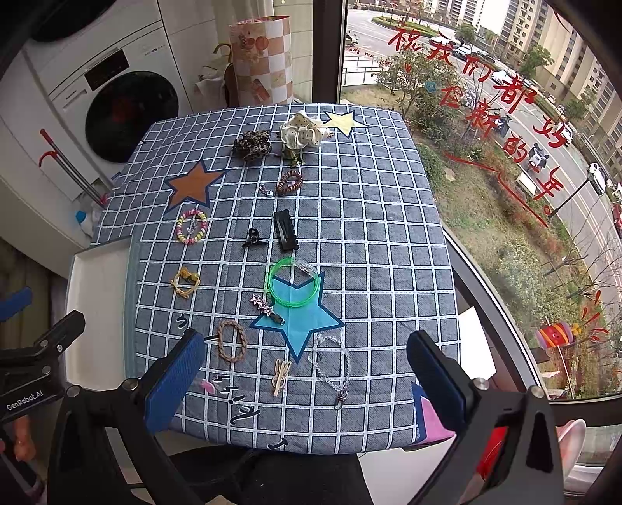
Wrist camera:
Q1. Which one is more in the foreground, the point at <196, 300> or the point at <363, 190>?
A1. The point at <196, 300>

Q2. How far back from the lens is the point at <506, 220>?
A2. 21.5 in

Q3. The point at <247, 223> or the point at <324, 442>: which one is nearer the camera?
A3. The point at <324, 442>

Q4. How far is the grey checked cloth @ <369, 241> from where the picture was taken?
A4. 15.4 in

